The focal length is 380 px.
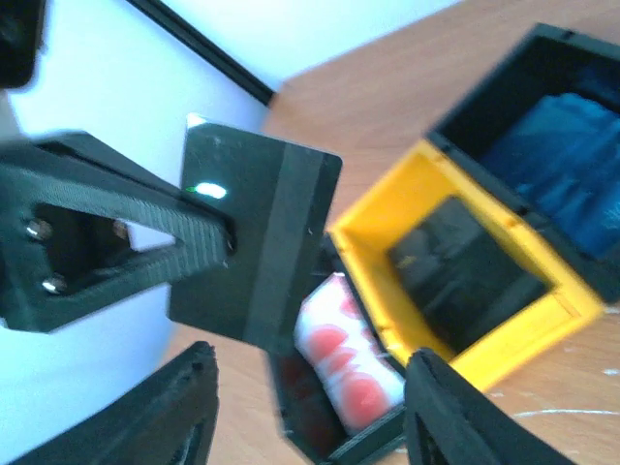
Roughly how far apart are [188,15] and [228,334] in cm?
75.2

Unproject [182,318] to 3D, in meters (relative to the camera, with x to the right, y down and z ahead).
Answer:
(-0.051, 0.035, 0.153)

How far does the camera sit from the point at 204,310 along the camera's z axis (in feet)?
0.49

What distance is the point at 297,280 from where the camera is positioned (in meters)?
0.14

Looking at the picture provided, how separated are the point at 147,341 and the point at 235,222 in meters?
0.69

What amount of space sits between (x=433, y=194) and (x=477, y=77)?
0.548ft

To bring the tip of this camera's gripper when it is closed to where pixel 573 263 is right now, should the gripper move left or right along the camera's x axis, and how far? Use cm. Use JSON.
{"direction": "right", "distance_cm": 15.8}

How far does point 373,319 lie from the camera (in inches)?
11.32

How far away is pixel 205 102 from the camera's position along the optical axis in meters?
0.77

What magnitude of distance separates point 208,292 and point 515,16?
1.511 ft

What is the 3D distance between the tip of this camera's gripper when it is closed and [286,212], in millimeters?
53

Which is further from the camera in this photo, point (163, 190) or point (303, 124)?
point (303, 124)

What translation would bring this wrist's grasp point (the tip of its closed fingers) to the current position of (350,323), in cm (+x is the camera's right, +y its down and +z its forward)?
(3.8, 5.8, 27.6)

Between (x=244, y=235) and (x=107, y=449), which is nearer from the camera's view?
(x=107, y=449)

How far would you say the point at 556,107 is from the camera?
0.32m

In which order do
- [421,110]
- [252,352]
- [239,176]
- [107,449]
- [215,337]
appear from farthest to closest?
[215,337] → [252,352] → [421,110] → [239,176] → [107,449]

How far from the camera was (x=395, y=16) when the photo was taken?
22.49 inches

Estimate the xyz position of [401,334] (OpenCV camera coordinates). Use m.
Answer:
(0.066, 0.075, 0.273)

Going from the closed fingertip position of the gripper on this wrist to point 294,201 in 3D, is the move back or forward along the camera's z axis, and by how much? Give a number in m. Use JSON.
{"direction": "forward", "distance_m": 0.033}

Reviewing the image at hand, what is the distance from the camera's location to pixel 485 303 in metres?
0.30

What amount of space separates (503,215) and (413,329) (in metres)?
0.11

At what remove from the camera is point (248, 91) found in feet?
2.71

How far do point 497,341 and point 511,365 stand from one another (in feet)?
0.06

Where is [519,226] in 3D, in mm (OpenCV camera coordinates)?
(133, -3, 238)

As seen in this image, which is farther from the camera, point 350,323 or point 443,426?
point 350,323

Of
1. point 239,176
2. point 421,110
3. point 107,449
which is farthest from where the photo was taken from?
point 421,110

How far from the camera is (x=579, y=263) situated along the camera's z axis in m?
0.23
